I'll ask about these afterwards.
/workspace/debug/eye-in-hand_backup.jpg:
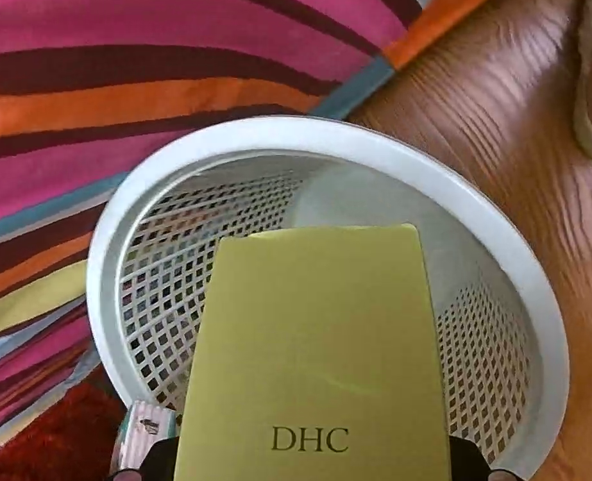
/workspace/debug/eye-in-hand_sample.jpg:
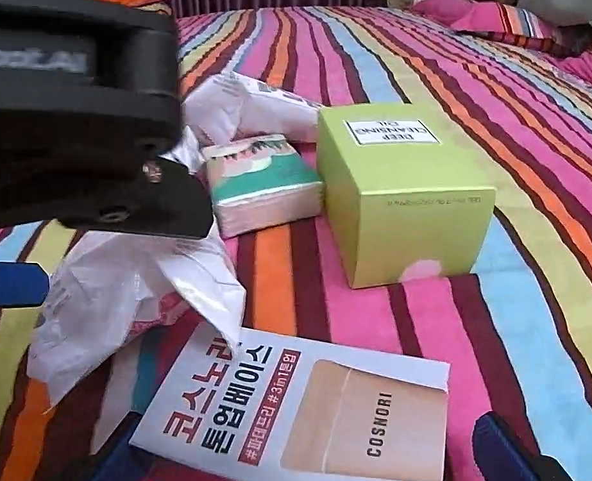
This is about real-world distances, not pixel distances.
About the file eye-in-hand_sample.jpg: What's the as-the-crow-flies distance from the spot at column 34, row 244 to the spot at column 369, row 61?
Best guess: 42.7 centimeters.
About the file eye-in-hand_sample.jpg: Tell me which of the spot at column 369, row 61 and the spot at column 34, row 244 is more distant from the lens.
That would be the spot at column 369, row 61.
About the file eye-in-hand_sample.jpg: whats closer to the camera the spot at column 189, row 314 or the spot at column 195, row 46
Looks like the spot at column 189, row 314.
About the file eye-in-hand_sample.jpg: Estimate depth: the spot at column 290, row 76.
It's 41.0 centimeters away.
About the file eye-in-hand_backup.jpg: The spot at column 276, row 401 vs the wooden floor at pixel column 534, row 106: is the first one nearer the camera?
yes
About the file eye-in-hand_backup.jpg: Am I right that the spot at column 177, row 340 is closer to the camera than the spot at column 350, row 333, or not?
no
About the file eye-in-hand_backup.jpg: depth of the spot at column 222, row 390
That's 8.2 centimeters.
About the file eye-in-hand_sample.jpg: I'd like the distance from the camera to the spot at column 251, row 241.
19.0 centimeters.
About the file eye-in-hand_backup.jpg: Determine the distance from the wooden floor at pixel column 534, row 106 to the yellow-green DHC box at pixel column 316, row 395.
Straight line: 33.4 centimeters.
